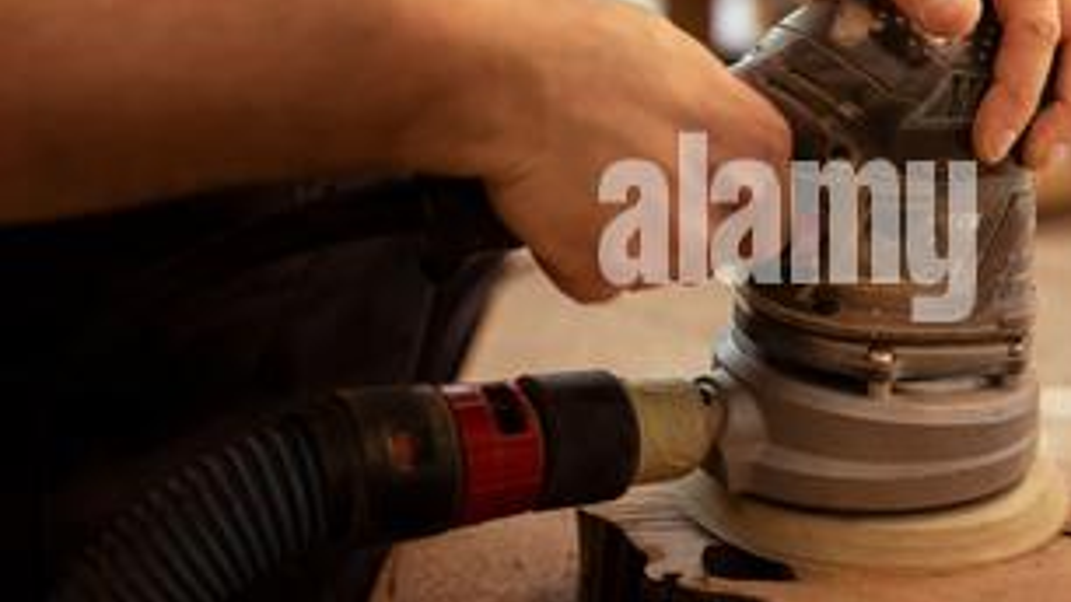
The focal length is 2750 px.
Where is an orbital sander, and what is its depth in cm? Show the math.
Location: (873, 344)
Endpoints: (880, 561), (887, 1)
Size in the image = sqrt((887 - 880)^2 + (561 - 1)^2) = 560 px
Real size ≈ 22.1 cm
Depth = focal length * real size / size in the image = 2750 * 22.1 / 560 = 108.5 cm
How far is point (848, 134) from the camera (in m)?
1.05
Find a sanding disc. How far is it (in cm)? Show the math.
Location: (887, 533)
Endpoints: (698, 523), (1062, 526)
Size in the image = sqrt((1062 - 698)^2 + (526 - 523)^2) = 364 px
Real size ≈ 14.5 cm
Depth = focal length * real size / size in the image = 2750 * 14.5 / 364 = 109.5 cm
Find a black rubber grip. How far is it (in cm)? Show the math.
Location: (586, 439)
Endpoints: (575, 372), (593, 502)
Size in the image = sqrt((593 - 575)^2 + (502 - 372)^2) = 131 px
Real size ≈ 4.9 cm
Depth = focal length * real size / size in the image = 2750 * 4.9 / 131 = 102.9 cm
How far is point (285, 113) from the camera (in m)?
0.94
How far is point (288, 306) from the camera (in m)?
1.16
